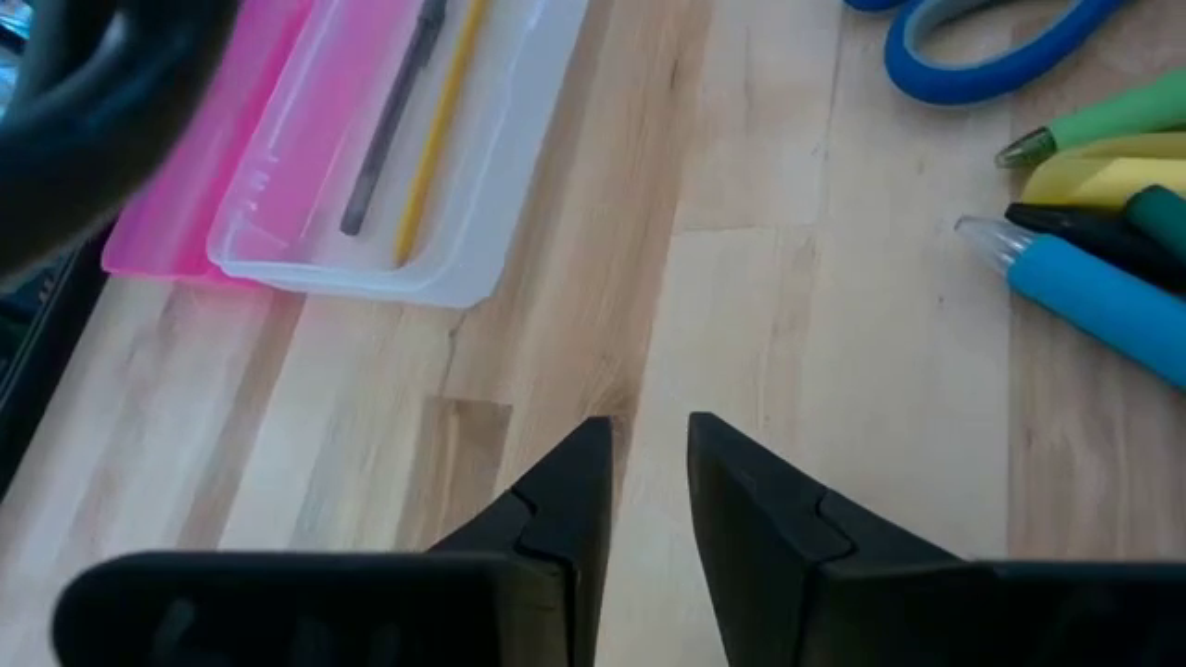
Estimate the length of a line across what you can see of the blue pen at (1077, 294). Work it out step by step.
True size: about 1.3 cm
Endpoints: (1064, 317), (1098, 260)
Size in pixels = sqrt((1098 - 1064)^2 + (317 - 260)^2) = 66 px
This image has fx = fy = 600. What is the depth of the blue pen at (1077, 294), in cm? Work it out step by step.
Depth = focal length * true size / size in pixels = 600 * 1.3 / 66 = 11.8 cm
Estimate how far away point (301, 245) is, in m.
0.267
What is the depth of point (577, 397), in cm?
18.1
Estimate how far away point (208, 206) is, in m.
0.343
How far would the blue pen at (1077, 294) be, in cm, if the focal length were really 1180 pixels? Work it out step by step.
Depth = focal length * true size / size in pixels = 1180 * 1.3 / 66 = 23.2 cm
